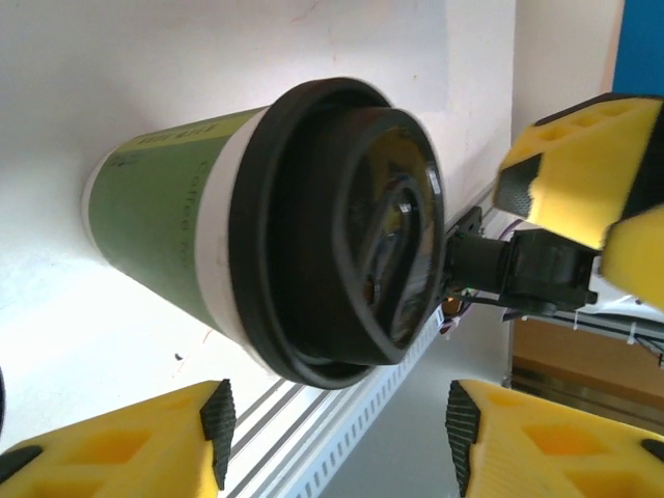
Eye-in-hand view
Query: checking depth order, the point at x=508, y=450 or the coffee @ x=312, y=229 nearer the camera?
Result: the point at x=508, y=450
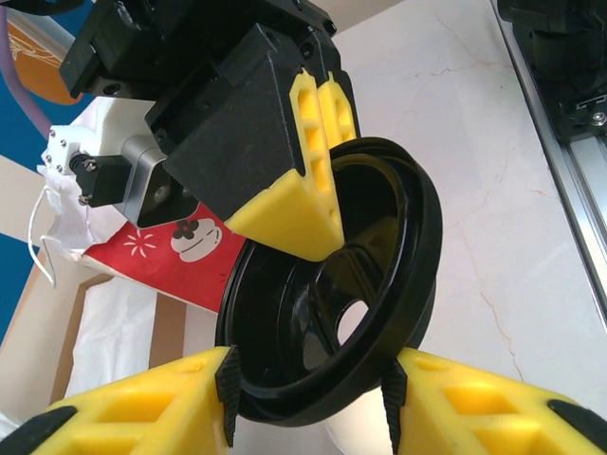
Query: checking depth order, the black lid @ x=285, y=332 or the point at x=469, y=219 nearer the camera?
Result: the black lid @ x=285, y=332
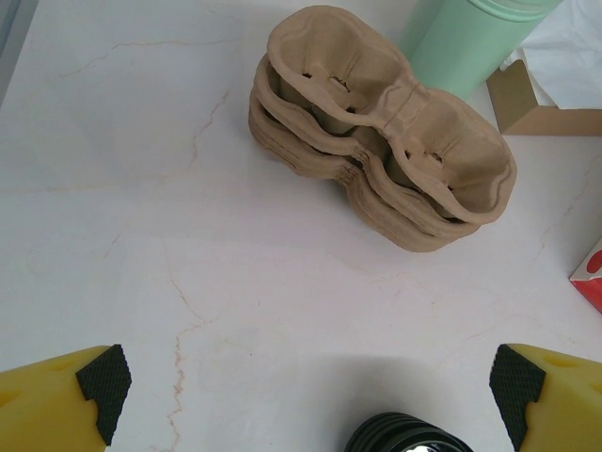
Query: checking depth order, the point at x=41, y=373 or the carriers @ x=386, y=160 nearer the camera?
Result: the point at x=41, y=373
